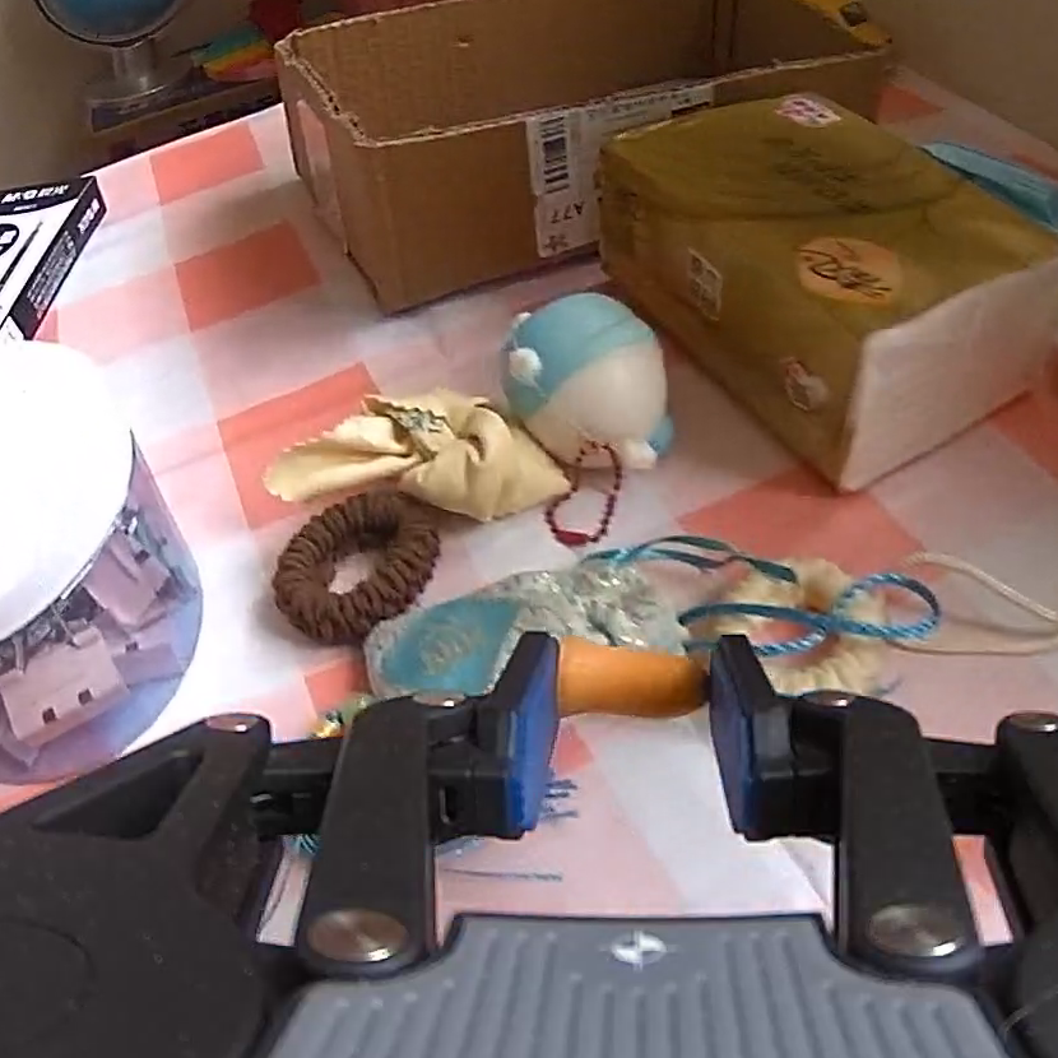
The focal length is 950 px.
Query: If you cut the photo in half but wanted to keep the tissue pack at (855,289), which half would you keep, left or right?
Result: right
Query: If you guide a person facing the camera toward the tissue pack by clock directions, with 12 straight ahead, is it closer to 3 o'clock or 9 o'clock?
Result: 9 o'clock
